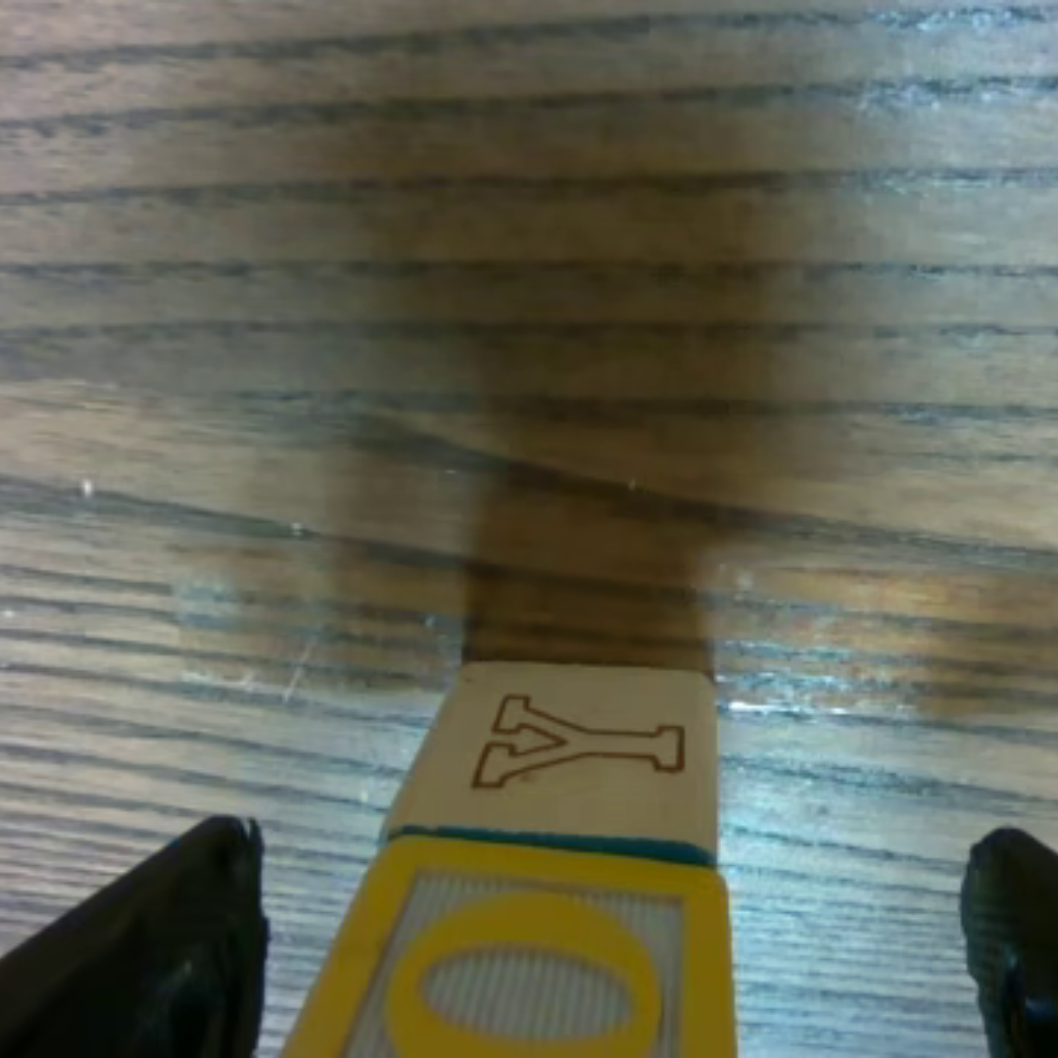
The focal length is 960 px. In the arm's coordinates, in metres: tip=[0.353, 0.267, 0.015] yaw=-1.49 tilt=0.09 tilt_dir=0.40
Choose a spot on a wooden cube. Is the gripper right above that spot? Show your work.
Wooden cube: at (568, 750)
Spot straight below the gripper: (646, 755)
Error right in the image ≈ -0.007 m
Error up in the image ≈ 0.012 m
Image right, in the arm's axes = (cos(yaw), sin(yaw)) = (cos(-1.49), sin(-1.49)) = (0.081, -0.997)
Image up, in the arm's axes = (-sin(yaw), cos(yaw)) = (0.997, 0.081)
Move = error right × image right + error up × image up = -0.007 × (0.081, -0.997) + 0.012 × (0.997, 0.081) = (0.011, 0.008) m
New position = tip + move = (0.353, 0.267) + (0.011, 0.008) = (0.364, 0.275) m
Distance to move = √(0.011² + 0.008²) = 0.014 m
Lined up (within 0.02 m)? 0.014 < 0.02, so yes
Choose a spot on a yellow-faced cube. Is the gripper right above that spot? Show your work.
Yellow-faced cube: at (515, 950)
Spot straight below the gripper: (646, 755)
Error right in the image ≈ -0.008 m
Error up in the image ≈ 0.011 m, after correcting for the viewing angle (in raw pixels, the point is below the landing spot)
Image right, in the arm's axes = (cos(yaw), sin(yaw)) = (cos(-1.49), sin(-1.49)) = (0.081, -0.997)
Image up, in the arm's axes = (-sin(yaw), cos(yaw)) = (0.997, 0.081)
Move = error right × image right + error up × image up = -0.008 × (0.081, -0.997) + 0.011 × (0.997, 0.081) = (0.010, 0.009) m
New position = tip + move = (0.353, 0.267) + (0.010, 0.009) = (0.363, 0.276) m
Distance to move = √(0.010² + 0.009²) = 0.013 m
Lined up (within 0.02 m)? 0.013 < 0.02, so yes
